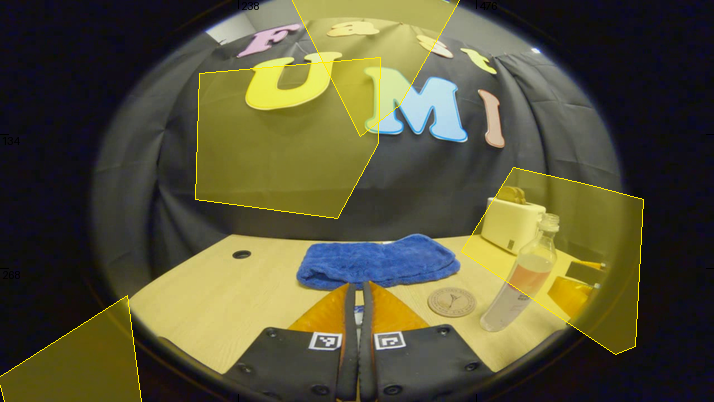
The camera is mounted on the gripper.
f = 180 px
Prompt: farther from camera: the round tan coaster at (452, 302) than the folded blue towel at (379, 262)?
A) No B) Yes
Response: A) No

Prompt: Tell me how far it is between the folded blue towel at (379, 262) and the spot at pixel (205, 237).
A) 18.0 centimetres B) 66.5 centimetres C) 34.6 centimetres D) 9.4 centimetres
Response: B) 66.5 centimetres

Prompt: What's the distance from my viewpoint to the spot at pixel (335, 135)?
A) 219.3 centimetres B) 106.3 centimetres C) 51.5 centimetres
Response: C) 51.5 centimetres

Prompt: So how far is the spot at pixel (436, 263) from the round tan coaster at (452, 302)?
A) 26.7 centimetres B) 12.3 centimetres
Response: B) 12.3 centimetres

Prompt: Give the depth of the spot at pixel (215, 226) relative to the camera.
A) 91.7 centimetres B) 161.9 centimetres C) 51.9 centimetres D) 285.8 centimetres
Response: C) 51.9 centimetres

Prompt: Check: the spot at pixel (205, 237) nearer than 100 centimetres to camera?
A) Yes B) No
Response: A) Yes

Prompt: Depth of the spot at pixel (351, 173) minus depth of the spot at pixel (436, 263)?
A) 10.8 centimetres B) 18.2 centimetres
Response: B) 18.2 centimetres

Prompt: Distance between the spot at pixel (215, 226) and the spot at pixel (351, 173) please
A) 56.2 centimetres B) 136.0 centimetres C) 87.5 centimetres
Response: A) 56.2 centimetres

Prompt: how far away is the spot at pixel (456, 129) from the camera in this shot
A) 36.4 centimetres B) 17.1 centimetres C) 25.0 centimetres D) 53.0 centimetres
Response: D) 53.0 centimetres

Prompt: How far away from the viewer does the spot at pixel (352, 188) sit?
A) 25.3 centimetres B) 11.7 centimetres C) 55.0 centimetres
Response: C) 55.0 centimetres

